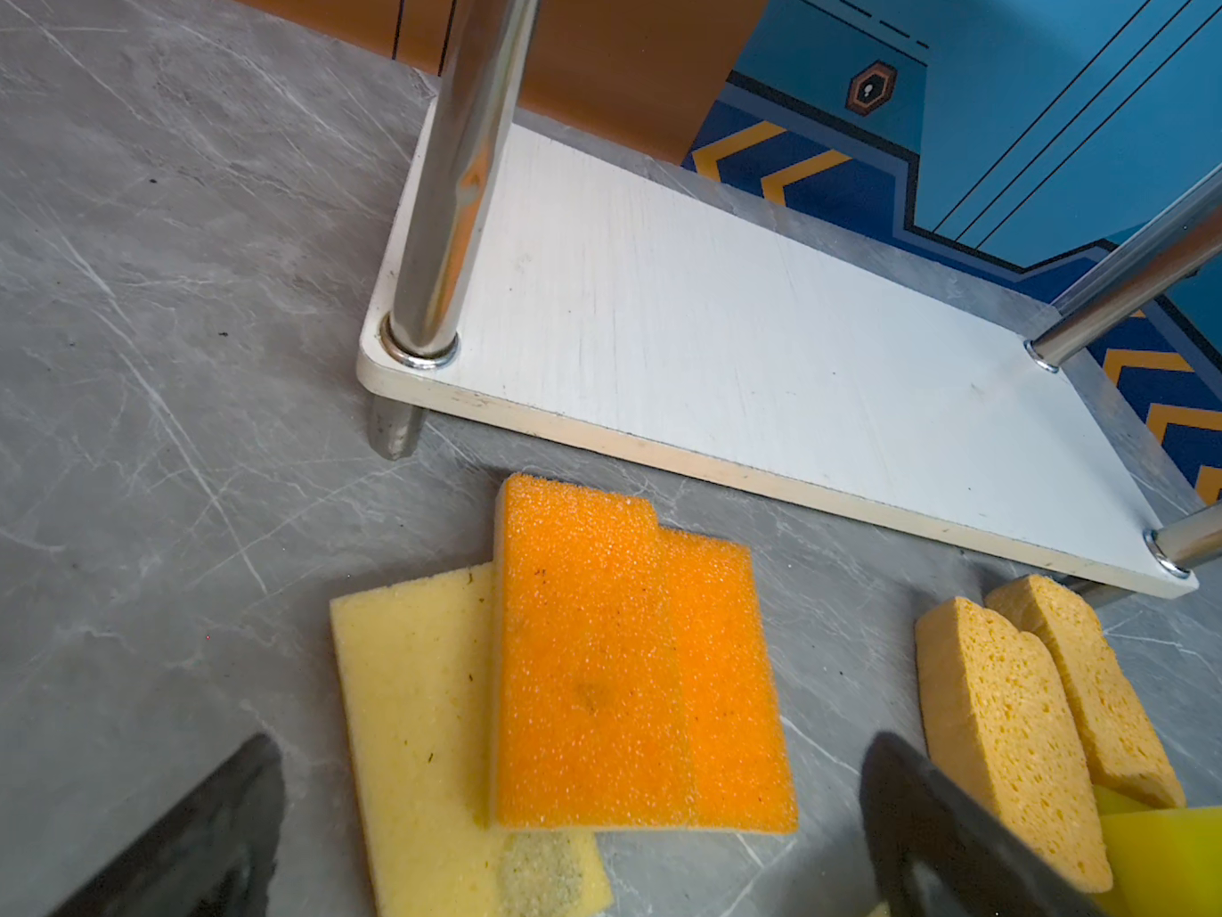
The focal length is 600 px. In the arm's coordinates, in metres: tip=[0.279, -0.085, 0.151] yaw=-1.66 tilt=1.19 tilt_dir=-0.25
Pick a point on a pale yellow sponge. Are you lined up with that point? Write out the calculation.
Pale yellow sponge: at (481, 893)
Spot straight below the gripper: (413, 865)
Offset right in the picture ≈ 0.022 m
Offset up in the picture ≈ -0.006 m
Picture right, in the arm's axes = (cos(yaw), sin(yaw)) = (cos(-1.66), sin(-1.66)) = (-0.089, -0.996)
Picture up, in the arm's axes = (-sin(yaw), cos(yaw)) = (0.996, -0.089)
Move = offset right * picture right + offset up * picture up = 0.022 * (-0.089, -0.996) + (-0.006) * (0.996, -0.089) = (-0.008, -0.021) m
Goal = tip + move = (0.279, -0.085) + (-0.008, -0.021) = (0.271, -0.106) m
Length of the move = sqrt((-0.008)^2 + (-0.021)^2) = 0.022 m
Lined up (within 0.02 m)? 0.022 >= 0.02, so no
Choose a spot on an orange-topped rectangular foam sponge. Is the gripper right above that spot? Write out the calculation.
Orange-topped rectangular foam sponge: at (742, 774)
Spot straight below the gripper: (413, 865)
Offset right in the picture ≈ 0.123 m
Offset up in the picture ≈ 0.031 m
Picture right, in the arm's axes = (cos(yaw), sin(yaw)) = (cos(-1.66), sin(-1.66)) = (-0.089, -0.996)
Picture up, in the arm's axes = (-sin(yaw), cos(yaw)) = (0.996, -0.089)
Move = offset right * picture right + offset up * picture up = 0.123 * (-0.089, -0.996) + 0.031 * (0.996, -0.089) = (0.020, -0.125) m
Goal = tip + move = (0.279, -0.085) + (0.020, -0.125) = (0.299, -0.210) m
Length of the move = sqrt(0.020^2 + (-0.125)^2) = 0.127 m
Lined up (within 0.02 m)? 0.127 >= 0.02, so no
